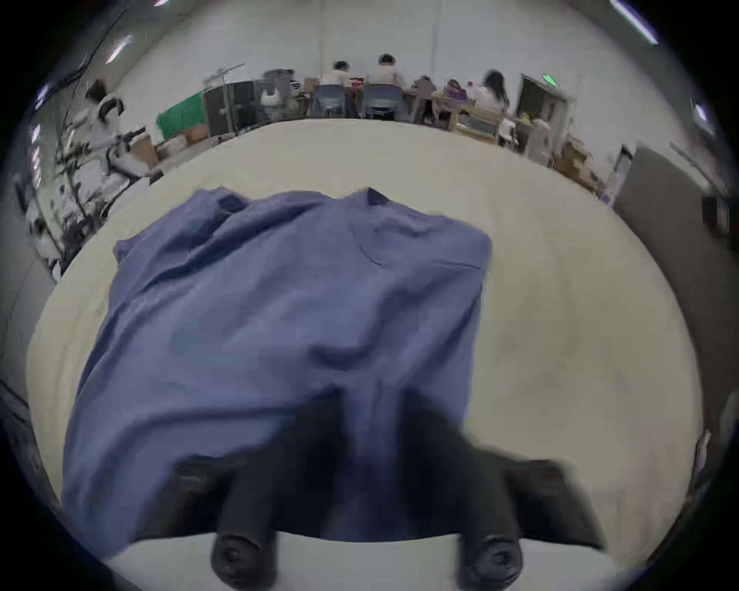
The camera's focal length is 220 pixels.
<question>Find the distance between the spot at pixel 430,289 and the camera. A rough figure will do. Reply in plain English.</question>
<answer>Maybe 17 cm.</answer>
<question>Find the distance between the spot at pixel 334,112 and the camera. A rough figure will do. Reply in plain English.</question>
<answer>Maybe 233 cm.</answer>
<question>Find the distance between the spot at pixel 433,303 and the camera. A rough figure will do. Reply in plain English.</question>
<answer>Maybe 17 cm.</answer>
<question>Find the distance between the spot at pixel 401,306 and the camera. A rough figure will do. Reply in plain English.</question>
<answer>Maybe 16 cm.</answer>
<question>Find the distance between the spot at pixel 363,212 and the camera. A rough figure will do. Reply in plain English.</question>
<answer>Maybe 21 cm.</answer>
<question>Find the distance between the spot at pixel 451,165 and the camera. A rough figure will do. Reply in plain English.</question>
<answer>Maybe 35 cm.</answer>
